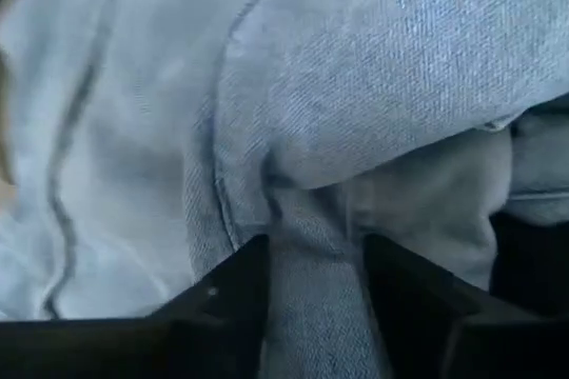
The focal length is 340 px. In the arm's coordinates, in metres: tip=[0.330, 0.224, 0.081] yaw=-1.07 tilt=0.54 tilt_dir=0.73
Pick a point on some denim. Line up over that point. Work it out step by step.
Denim: pixel (312, 227)
Going straight down, the gripper lands at: (326, 247)
Error right in the image ~ -0.004 m
Error up in the image ~ 0.006 m
Image right, in the arm's axes = (cos(yaw), sin(yaw)) = (cos(-1.07), sin(-1.07)) = (0.480, -0.877)
Image up, in the arm's axes = (-sin(yaw), cos(yaw)) = (0.877, 0.480)
Move = error right * image right + error up * image up = -0.004 * (0.480, -0.877) + 0.006 * (0.877, 0.480) = (0.003, 0.006) m
New position = tip + move = (0.330, 0.224) + (0.003, 0.006) = (0.333, 0.230) m
Distance to move = sqrt(0.003**2 + 0.006**2) = 0.007 m
Lined up before the move (within 0.02 m)? 0.007 < 0.02, so yes
